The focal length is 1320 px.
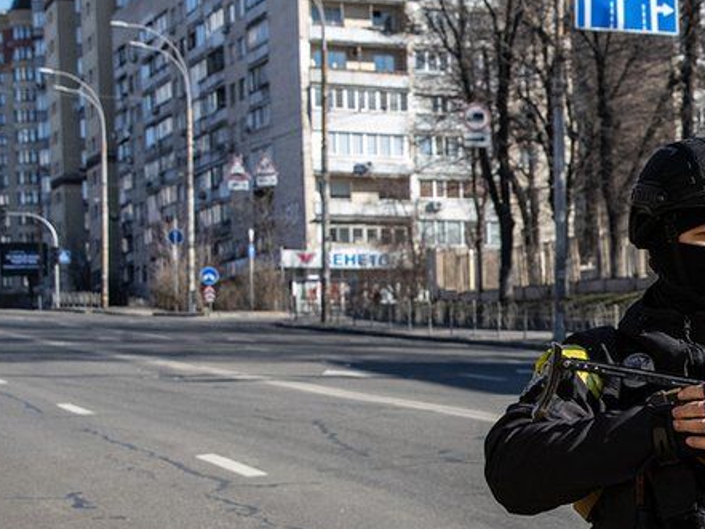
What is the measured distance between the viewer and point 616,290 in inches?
1631

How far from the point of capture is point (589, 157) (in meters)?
44.4

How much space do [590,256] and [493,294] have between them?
11742mm

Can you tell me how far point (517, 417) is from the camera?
9.20ft

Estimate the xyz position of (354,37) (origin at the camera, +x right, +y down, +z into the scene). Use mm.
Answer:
(130, -13647, 79915)

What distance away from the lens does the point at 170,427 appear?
14.7 metres

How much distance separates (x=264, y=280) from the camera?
213 ft

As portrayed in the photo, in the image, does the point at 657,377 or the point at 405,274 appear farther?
the point at 405,274

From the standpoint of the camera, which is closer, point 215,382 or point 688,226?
point 688,226

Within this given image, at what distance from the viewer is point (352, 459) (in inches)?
461

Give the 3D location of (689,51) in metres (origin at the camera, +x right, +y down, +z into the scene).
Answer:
(10.11, -6.40, 38.87)

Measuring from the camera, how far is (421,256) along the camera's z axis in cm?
5150

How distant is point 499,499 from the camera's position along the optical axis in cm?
288

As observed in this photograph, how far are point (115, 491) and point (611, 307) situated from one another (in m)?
27.2

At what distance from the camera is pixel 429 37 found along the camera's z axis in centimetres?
5002

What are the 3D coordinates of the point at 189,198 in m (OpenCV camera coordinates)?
(-6.99, -2.84, 58.37)

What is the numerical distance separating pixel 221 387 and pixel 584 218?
38.5m

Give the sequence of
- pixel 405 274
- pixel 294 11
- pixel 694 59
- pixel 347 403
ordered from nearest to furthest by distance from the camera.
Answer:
pixel 347 403 → pixel 694 59 → pixel 405 274 → pixel 294 11

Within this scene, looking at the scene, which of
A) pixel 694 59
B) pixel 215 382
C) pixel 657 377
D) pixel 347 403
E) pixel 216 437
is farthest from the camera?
pixel 694 59

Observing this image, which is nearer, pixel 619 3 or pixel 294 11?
pixel 619 3

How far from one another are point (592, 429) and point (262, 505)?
7171 millimetres

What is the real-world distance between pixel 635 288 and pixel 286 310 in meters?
27.3

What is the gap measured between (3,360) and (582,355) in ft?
85.6
